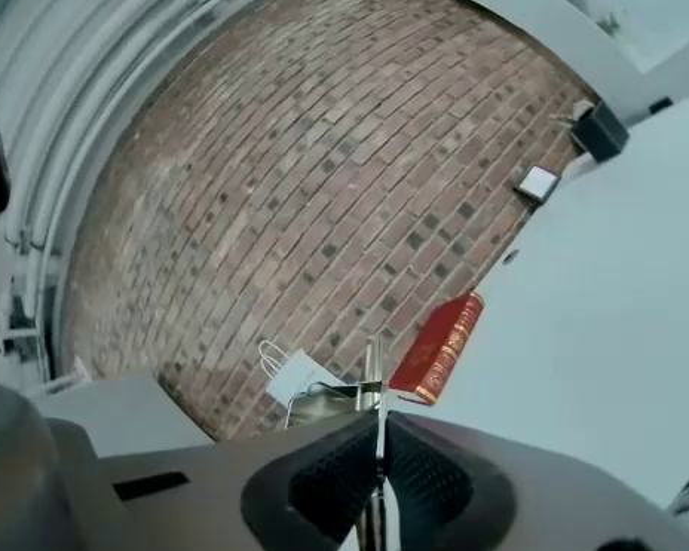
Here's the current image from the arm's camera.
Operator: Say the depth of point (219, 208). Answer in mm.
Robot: approximately 743 millimetres
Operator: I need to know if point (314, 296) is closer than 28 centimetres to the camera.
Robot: no
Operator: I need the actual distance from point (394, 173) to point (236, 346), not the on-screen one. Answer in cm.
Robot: approximately 75.1 centimetres
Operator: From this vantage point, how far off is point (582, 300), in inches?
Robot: approximately 7.9 inches
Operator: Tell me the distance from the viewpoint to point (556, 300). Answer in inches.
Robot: approximately 9.8 inches
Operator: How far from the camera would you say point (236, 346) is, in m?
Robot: approximately 0.717 metres
